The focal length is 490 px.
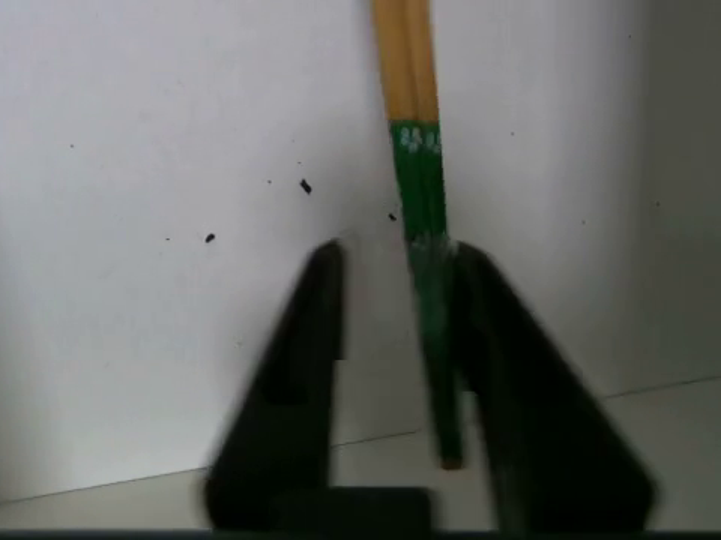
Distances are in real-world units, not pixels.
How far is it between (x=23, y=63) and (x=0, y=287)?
71mm

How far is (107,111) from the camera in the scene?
0.145 m

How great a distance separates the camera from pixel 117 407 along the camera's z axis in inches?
6.84

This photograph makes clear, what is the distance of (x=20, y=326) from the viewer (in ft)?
0.538

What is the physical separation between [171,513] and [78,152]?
0.120 metres

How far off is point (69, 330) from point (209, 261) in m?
0.055

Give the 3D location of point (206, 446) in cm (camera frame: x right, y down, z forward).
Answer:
(-5.5, 6.3, 17.7)

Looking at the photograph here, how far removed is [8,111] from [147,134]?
0.136 ft

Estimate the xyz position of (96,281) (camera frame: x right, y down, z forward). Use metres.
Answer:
(-0.086, 0.004, 0.160)

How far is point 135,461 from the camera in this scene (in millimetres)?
179

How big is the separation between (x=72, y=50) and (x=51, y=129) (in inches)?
0.95

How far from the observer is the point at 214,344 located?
0.545 ft

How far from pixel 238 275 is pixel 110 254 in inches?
1.64

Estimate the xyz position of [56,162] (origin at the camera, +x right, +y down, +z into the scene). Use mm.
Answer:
(-93, -33, 150)

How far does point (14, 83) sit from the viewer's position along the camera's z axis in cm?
14.3

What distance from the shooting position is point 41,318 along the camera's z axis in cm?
16.4

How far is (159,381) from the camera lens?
17.1cm

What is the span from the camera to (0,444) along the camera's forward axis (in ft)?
0.582
